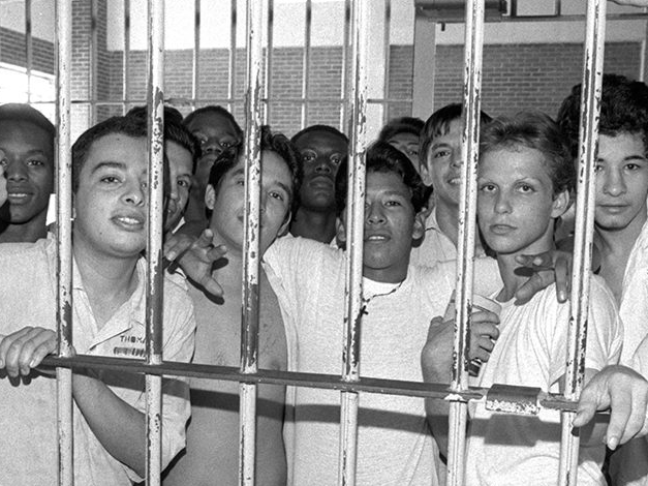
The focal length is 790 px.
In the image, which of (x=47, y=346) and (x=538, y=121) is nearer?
(x=47, y=346)

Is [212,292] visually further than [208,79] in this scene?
No

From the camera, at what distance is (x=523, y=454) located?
144 cm

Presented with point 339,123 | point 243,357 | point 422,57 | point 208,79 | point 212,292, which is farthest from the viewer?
point 208,79

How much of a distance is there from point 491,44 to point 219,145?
354 inches

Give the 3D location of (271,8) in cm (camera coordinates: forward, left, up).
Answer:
(522, 35, 154)

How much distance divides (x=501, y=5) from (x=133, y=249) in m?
3.48

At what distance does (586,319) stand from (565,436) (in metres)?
0.16

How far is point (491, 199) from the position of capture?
1.64 m

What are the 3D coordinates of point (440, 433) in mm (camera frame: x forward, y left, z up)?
(1663, -248, -405)

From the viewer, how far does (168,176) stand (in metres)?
1.83

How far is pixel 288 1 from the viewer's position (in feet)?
36.5

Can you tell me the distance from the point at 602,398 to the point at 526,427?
46 centimetres

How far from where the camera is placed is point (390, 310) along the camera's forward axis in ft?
6.24

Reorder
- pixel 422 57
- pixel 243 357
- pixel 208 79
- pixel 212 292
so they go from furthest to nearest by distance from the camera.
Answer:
1. pixel 208 79
2. pixel 422 57
3. pixel 212 292
4. pixel 243 357

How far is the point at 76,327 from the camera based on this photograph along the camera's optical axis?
163 cm

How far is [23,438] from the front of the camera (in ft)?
5.17

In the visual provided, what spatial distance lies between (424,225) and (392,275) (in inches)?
23.2

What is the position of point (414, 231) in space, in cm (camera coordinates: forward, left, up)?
(230, -27, 3)

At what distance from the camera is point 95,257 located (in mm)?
1682

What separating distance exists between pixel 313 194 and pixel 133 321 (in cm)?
146

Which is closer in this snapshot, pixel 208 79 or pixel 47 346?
pixel 47 346

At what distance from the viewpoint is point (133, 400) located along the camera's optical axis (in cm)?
163
